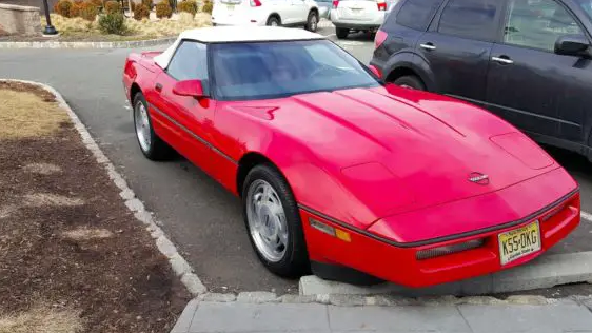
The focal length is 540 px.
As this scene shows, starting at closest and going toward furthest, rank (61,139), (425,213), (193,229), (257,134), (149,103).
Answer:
(425,213) → (257,134) → (193,229) → (149,103) → (61,139)

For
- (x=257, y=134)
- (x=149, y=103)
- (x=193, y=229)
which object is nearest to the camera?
(x=257, y=134)

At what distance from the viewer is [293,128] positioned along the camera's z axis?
348cm

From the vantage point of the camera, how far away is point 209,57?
4458 mm

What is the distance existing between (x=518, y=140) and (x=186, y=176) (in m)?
3.20

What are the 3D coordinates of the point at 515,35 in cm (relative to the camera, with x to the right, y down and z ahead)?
(218, -130, 532)

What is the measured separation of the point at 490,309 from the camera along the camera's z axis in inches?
116

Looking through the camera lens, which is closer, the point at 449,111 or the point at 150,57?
the point at 449,111

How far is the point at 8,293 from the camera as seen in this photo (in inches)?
128

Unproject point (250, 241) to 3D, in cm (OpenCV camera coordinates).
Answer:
(-33, 54, 388)

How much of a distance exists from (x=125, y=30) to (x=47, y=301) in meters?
17.5

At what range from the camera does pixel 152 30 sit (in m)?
20.1

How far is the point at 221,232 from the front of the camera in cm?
422

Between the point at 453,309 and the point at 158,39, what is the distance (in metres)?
15.9

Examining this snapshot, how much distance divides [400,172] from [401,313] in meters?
0.78

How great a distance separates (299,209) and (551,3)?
141 inches

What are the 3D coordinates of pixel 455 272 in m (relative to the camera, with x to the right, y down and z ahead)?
(0.83, 0.55, 2.77)

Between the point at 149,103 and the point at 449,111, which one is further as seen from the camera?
the point at 149,103

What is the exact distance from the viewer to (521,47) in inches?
204

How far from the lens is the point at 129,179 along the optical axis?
5398mm

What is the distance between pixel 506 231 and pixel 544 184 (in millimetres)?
565

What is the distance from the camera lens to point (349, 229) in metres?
2.82

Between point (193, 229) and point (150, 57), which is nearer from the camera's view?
point (193, 229)
